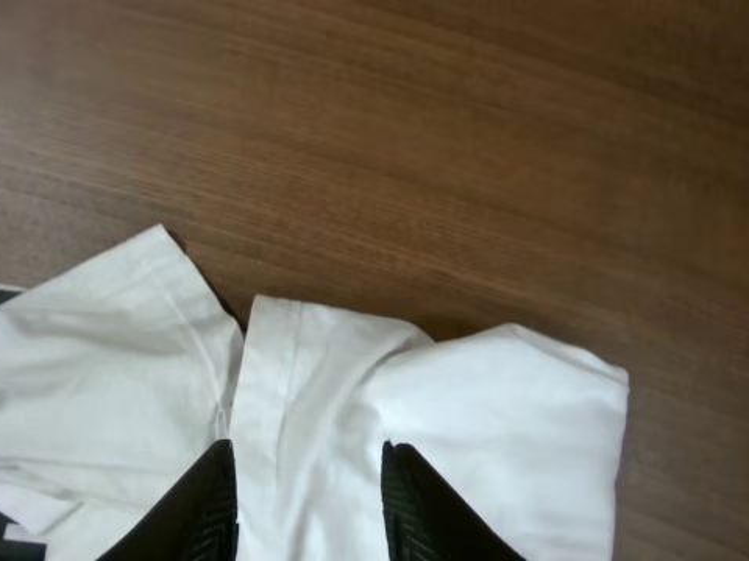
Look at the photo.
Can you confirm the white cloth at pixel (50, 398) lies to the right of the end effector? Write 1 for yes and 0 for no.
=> 0
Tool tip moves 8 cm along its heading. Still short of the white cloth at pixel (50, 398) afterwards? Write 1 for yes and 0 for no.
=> 1
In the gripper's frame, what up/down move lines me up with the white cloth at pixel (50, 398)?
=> down 7.3 cm
